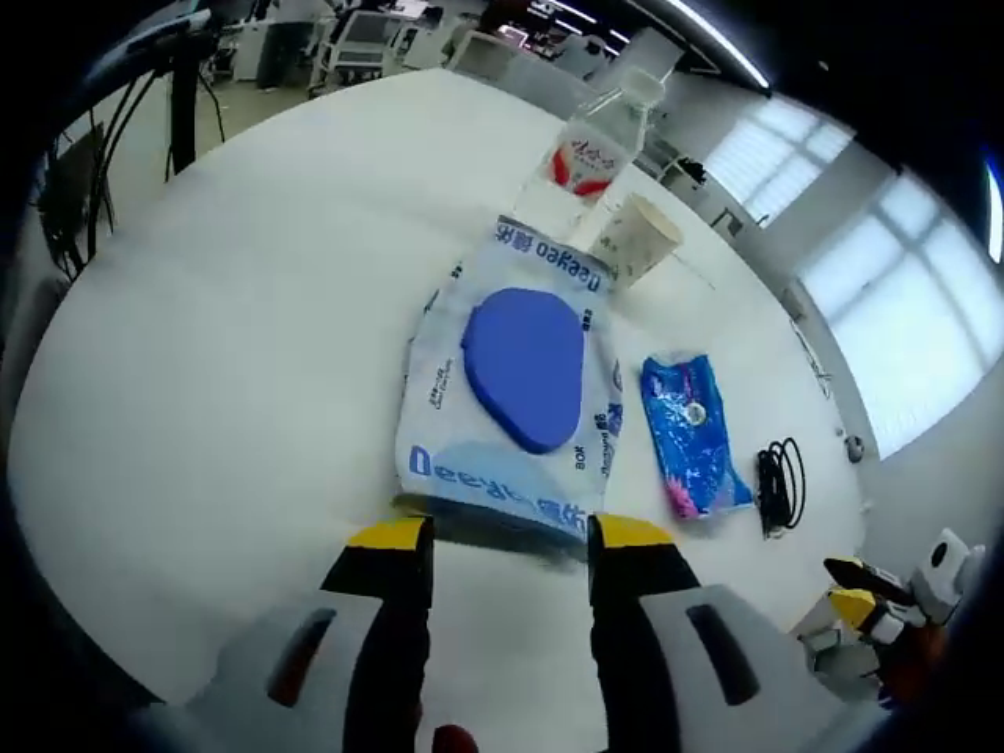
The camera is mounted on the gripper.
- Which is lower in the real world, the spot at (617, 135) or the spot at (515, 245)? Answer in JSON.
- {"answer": "spot at (515, 245)"}
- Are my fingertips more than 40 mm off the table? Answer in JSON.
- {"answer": false}
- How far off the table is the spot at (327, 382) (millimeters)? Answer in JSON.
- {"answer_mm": 0}
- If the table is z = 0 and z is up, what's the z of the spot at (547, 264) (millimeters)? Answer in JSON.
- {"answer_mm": 16}
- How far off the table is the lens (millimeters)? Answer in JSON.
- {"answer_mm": 140}
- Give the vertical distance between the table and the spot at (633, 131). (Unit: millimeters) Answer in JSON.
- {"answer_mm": 130}
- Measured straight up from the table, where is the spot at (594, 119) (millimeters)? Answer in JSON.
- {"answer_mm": 121}
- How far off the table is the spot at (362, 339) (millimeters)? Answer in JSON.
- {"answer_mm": 0}
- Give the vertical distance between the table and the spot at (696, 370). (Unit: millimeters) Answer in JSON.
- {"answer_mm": 29}
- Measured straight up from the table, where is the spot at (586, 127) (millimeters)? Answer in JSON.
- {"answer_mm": 113}
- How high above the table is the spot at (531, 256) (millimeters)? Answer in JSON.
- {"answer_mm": 16}
